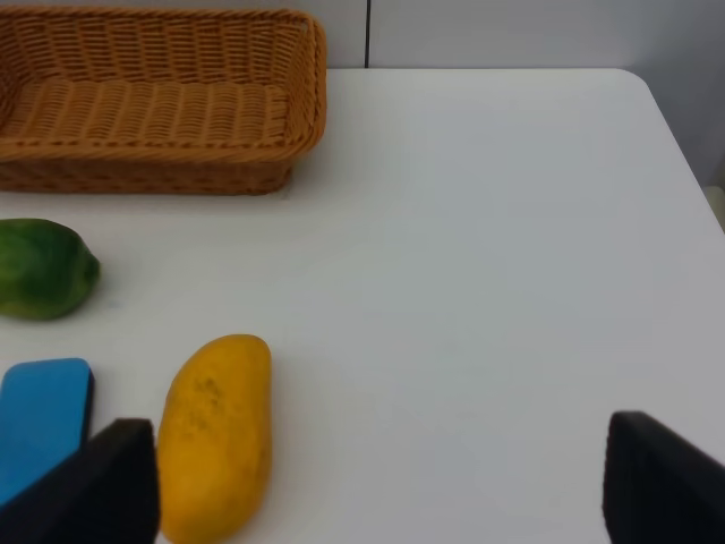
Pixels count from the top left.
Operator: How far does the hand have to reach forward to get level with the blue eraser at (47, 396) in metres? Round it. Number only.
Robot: 0.25
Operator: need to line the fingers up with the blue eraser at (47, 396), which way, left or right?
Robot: left
